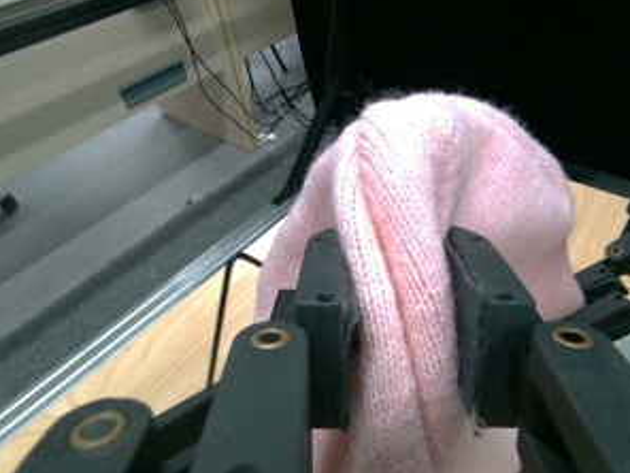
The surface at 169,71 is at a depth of 139.0 centimeters.
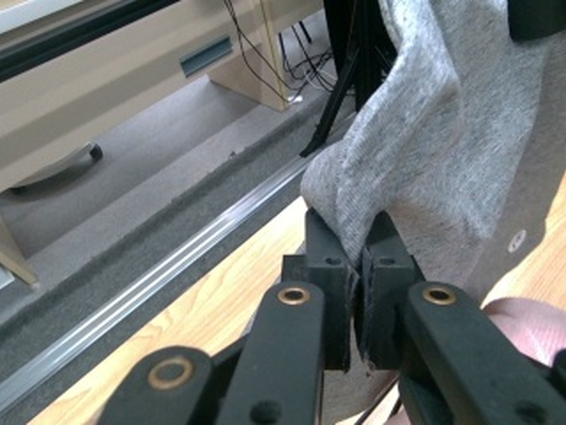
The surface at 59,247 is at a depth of 139.2 centimeters.
